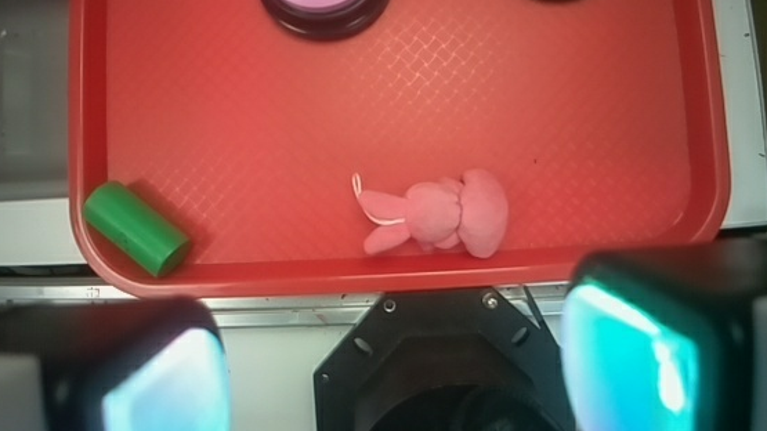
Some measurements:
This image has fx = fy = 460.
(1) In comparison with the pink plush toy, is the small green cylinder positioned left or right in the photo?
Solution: left
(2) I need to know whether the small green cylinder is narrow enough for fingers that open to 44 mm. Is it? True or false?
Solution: True.
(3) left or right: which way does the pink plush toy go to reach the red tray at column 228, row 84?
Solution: left
